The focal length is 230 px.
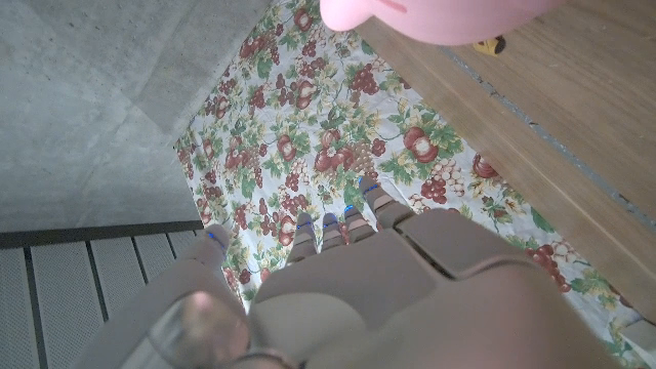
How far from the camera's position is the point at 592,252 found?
393mm

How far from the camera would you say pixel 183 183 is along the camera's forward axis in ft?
4.586

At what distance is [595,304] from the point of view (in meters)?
0.436

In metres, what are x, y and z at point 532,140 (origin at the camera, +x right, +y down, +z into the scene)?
(0.287, -0.062, 0.313)

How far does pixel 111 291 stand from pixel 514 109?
1642 mm

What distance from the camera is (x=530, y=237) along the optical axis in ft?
1.587

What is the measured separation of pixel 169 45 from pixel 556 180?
1.137 m

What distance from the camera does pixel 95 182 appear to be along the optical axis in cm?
106.3

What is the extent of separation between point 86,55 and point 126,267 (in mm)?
985

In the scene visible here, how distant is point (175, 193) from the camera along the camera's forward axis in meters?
1.422

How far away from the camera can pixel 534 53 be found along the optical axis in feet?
0.701

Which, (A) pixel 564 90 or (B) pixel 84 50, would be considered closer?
(A) pixel 564 90

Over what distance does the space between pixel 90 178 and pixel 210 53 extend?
2.483 ft

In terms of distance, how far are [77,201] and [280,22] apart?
1193 millimetres

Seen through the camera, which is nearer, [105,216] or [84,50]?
[84,50]

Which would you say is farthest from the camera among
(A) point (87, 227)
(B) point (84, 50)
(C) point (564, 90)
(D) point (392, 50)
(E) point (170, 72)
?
(A) point (87, 227)

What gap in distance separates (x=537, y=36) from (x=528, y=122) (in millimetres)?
128

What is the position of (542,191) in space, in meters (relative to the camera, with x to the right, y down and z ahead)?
(0.376, 0.002, 0.392)

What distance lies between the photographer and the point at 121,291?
45.83 inches

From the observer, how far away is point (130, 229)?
1.378m

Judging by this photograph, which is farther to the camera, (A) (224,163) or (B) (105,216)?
(B) (105,216)

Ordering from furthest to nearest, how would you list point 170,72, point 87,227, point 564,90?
point 87,227 > point 170,72 > point 564,90

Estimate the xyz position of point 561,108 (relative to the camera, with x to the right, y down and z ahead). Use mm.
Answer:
(241, -76, 232)
